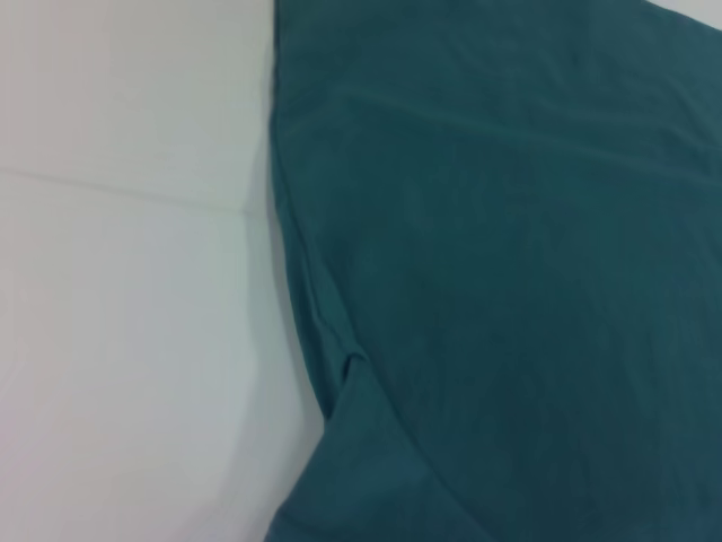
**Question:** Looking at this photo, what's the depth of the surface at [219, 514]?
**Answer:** The distance from the camera to the surface at [219, 514] is 21.4 centimetres.

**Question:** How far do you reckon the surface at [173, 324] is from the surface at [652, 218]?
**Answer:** The Euclidean distance from the surface at [173, 324] to the surface at [652, 218] measures 26.9 centimetres.

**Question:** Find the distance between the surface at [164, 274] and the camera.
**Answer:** From where the picture was taken, the surface at [164, 274] is about 26.3 centimetres away.

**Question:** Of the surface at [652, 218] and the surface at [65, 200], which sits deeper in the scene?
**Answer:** Looking at the surface at [652, 218] and the surface at [65, 200], the one further back is the surface at [652, 218].

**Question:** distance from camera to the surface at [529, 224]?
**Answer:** From the lens, the surface at [529, 224] is about 34.5 centimetres away.

